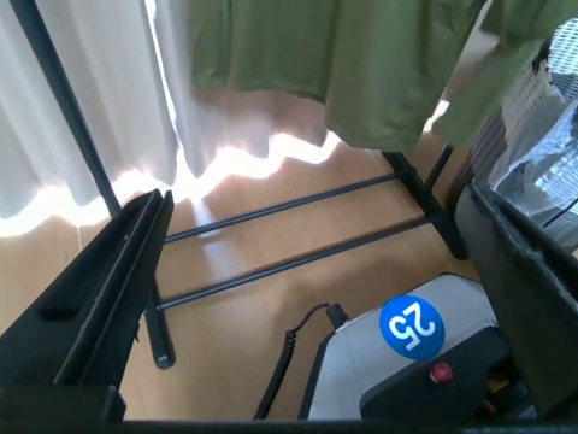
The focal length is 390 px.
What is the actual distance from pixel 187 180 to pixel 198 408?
1.833 ft

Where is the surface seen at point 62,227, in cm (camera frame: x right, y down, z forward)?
(-59.1, 2.7, 99.8)

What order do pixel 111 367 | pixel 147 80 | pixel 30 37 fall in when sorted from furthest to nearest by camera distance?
1. pixel 147 80
2. pixel 30 37
3. pixel 111 367

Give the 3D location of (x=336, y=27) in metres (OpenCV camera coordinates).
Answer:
(0.066, -0.273, 0.563)

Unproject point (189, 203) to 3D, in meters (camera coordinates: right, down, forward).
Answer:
(-0.272, -0.037, 1.050)

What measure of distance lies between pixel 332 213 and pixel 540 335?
0.93 meters

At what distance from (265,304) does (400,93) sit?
0.54 metres

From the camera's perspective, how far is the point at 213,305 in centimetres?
88.0

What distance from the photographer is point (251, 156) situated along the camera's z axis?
3.377 feet

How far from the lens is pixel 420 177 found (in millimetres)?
1148

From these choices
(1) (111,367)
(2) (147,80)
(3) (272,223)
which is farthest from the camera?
(3) (272,223)

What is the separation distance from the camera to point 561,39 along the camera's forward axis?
0.86m

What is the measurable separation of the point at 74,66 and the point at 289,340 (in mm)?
638

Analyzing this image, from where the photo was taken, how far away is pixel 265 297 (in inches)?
35.64

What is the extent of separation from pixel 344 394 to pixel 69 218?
0.83m

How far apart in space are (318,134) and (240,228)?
1.088 feet

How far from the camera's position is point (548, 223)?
648 mm

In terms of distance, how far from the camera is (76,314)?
14.3cm

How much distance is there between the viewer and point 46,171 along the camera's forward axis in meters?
0.87

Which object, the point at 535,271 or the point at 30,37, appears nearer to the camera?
the point at 535,271

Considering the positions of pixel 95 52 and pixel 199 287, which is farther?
pixel 199 287

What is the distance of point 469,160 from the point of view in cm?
99.7

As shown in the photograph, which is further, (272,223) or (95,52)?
(272,223)
